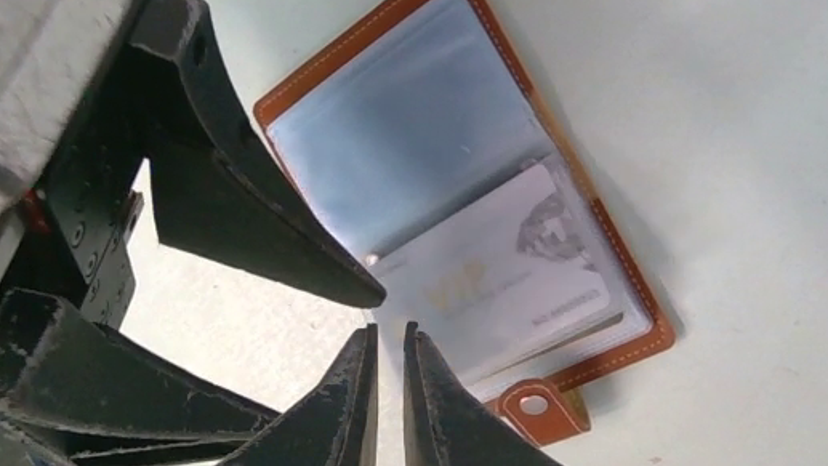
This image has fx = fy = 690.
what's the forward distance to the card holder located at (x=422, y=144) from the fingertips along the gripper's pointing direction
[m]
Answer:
0.11 meters in the pointing direction.
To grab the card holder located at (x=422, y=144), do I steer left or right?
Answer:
Going by the photo, right.
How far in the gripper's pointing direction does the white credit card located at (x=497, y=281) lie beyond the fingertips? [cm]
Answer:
7 centimeters in the pointing direction.
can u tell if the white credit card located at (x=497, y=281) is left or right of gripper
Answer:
Right, that's it.
